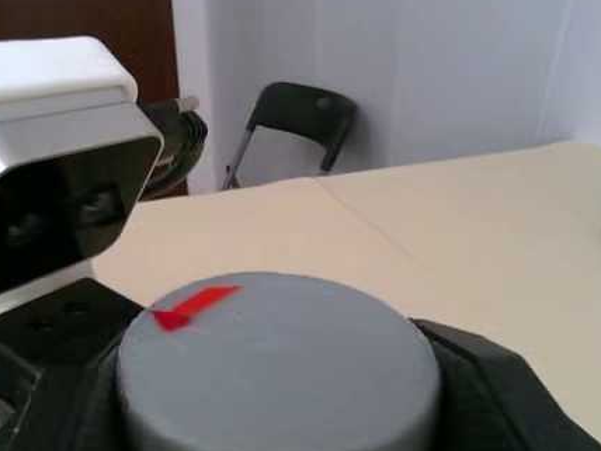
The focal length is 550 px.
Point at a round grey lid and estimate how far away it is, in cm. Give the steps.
Position in the image: (291, 399)
Opposite edges: (120, 394), (437, 394)
Size in pixels = 437 − 120 = 317 px
Real size ≈ 4.5 cm
Distance = focal length × real size / size in pixels = 550 × 4.5 / 317 = 7.8 cm
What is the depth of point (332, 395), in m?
0.078
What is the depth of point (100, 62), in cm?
10.7
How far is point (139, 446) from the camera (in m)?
0.077
